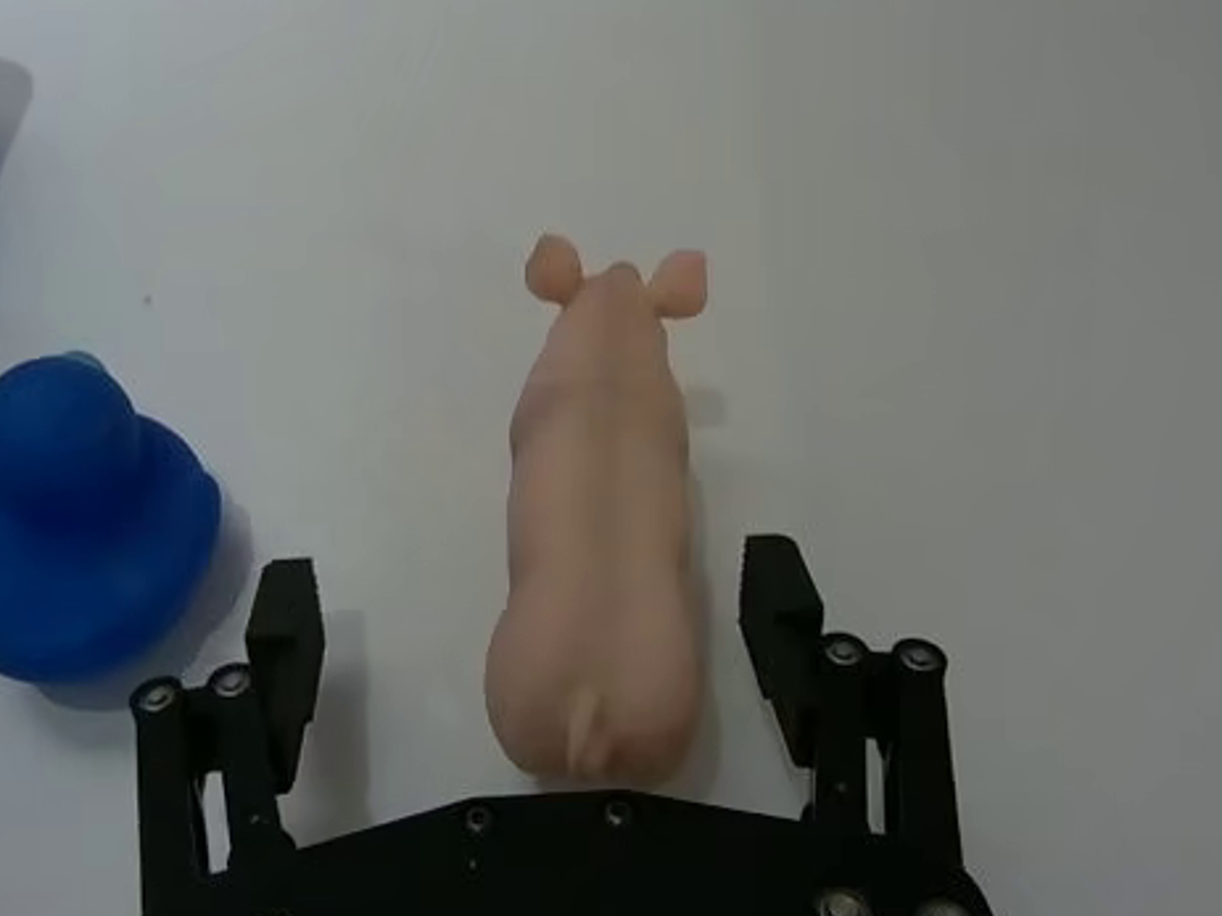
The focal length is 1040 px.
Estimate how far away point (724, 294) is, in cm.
23.2
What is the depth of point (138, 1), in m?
0.294
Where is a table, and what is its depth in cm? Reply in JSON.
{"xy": [980, 80], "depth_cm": 27.5}
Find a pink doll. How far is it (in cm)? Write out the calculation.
Position in the image: (597, 450)
Opposite edges: (507, 503), (694, 522)
Size in the image = √((694 − 507)² + (522 − 503)²) = 188 px
Actual size ≈ 3.0 cm
Depth = focal length × actual size ÷ size in the image = 1040 × 3.0 ÷ 188 = 16.6 cm
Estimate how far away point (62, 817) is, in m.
0.168
